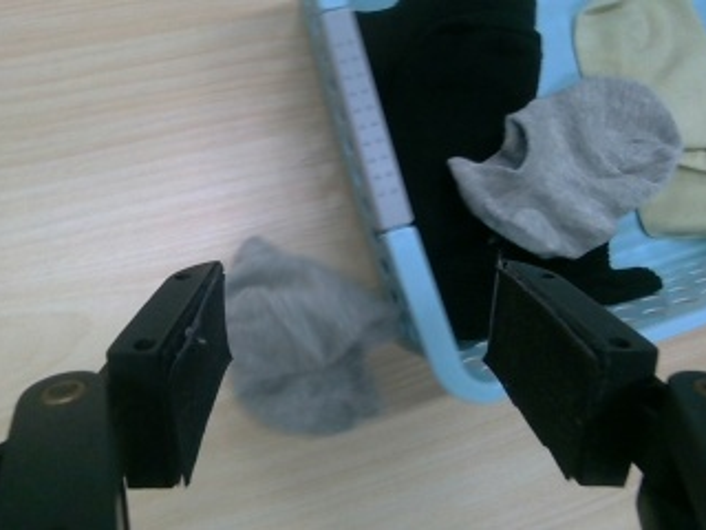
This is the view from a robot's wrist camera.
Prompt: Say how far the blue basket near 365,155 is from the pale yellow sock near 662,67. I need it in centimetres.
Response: about 22.7 centimeters

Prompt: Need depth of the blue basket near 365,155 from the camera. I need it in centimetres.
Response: about 16.3 centimeters

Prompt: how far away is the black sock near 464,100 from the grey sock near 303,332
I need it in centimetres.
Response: about 14.4 centimeters

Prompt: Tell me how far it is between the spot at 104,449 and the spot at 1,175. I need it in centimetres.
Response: about 21.0 centimeters

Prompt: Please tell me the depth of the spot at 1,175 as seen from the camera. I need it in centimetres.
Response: about 20.5 centimeters

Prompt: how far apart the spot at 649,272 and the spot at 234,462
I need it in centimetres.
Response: about 21.3 centimeters

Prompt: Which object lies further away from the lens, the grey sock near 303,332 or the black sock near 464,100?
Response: the black sock

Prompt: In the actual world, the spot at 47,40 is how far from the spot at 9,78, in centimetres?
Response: about 2.5 centimeters

